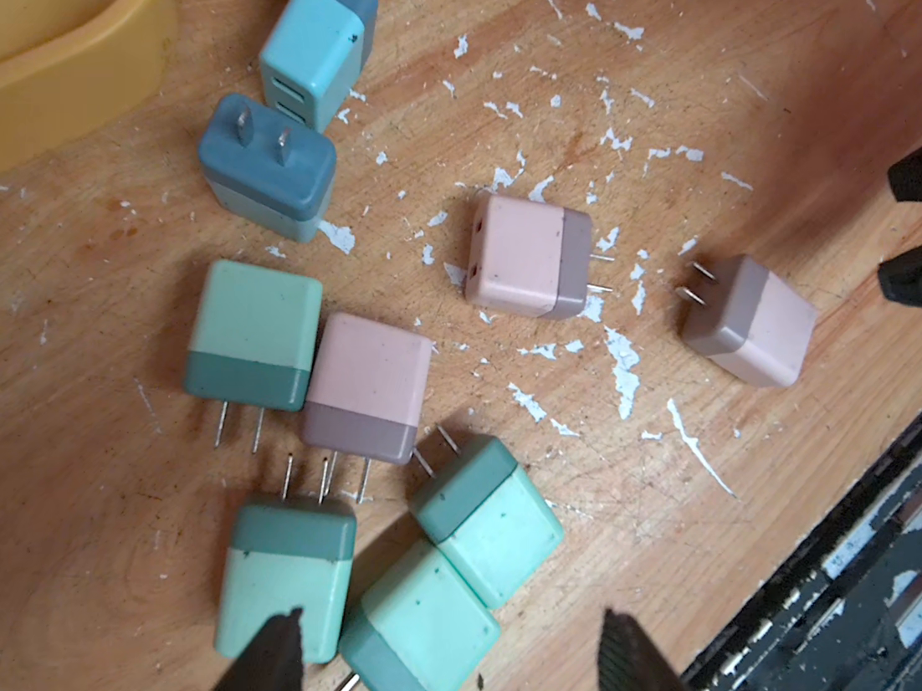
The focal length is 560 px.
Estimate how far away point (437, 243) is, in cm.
24.3
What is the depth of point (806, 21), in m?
0.311
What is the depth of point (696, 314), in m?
0.255
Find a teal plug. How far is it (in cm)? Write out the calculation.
Pixel: (482, 510)
Endpoints: (435, 544), (524, 470)
Size in the image = √((524 − 435)² + (544 − 470)²) = 116 px
Physical size ≈ 4.1 cm
Depth = focal length × physical size / size in the image = 560 × 4.1 / 116 = 19.8 cm
